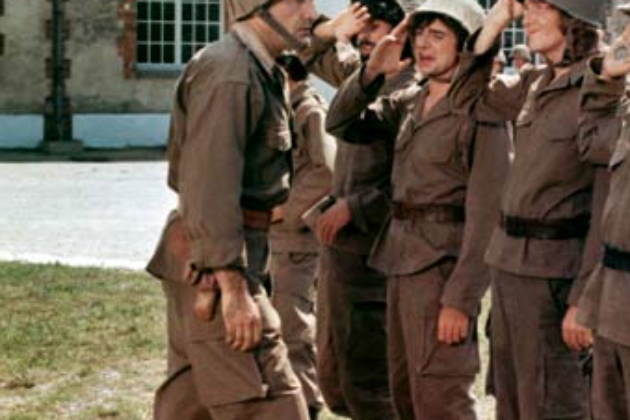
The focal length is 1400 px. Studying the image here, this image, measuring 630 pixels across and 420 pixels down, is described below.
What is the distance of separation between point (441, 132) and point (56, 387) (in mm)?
3414

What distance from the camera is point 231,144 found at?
440cm

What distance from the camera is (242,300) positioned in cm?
440

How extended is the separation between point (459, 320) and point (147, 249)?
792 cm

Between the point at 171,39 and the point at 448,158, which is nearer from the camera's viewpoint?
the point at 448,158

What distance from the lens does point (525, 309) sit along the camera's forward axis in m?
4.92

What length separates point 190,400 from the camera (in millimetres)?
4672

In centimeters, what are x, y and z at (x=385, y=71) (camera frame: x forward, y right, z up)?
(562, 28, 56)

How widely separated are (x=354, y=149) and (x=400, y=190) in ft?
2.16

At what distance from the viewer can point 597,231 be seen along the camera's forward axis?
464cm

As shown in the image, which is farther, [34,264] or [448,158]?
[34,264]

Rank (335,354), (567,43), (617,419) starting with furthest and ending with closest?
(335,354) > (567,43) > (617,419)

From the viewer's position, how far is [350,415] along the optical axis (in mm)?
6144

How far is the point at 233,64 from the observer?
4.49 metres

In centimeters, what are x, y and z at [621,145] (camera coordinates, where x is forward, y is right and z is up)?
(428, 95, 20)

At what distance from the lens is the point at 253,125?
4524 mm

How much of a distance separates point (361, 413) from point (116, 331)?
3585 mm

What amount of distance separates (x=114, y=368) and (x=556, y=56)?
4166mm

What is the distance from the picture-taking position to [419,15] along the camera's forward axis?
17.7 feet

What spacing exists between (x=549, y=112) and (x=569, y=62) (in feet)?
0.70

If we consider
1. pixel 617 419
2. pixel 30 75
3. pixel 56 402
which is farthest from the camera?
pixel 30 75

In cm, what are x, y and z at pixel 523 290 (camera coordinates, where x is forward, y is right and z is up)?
(491, 73, -29)
